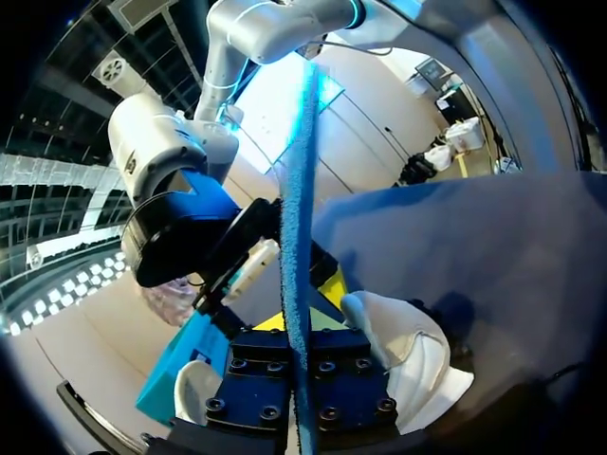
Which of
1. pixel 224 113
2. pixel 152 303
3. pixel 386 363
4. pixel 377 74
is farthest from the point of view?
pixel 377 74

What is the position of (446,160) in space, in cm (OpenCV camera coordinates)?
(151.7, -75.3, 161.3)

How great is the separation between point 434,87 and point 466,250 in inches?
95.57

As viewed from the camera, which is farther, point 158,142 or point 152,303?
point 152,303

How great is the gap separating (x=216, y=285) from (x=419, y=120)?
283.9 centimetres

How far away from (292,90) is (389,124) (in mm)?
1320

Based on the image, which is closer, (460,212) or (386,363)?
(386,363)

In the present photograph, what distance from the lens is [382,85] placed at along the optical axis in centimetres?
184.0

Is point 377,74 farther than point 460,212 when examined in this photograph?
Yes

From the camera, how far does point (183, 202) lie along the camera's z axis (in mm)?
110

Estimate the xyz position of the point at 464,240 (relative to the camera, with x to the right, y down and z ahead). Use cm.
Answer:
(19.8, 1.0, 18.6)

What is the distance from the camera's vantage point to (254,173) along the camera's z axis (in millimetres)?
2046

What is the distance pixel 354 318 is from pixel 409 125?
2690mm

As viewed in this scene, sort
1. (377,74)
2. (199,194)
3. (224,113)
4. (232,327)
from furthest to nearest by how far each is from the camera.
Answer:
(377,74), (224,113), (232,327), (199,194)

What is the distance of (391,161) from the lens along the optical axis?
2.100 metres

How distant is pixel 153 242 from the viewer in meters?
0.087

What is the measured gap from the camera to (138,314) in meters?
1.548

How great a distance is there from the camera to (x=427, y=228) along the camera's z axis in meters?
0.262

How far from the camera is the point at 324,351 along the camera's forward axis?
69 mm

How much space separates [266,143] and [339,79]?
4.201ft

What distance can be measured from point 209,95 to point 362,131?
199.3 centimetres

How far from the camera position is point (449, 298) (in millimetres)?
157

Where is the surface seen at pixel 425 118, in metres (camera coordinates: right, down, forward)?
(1.628, -1.495, 1.967)
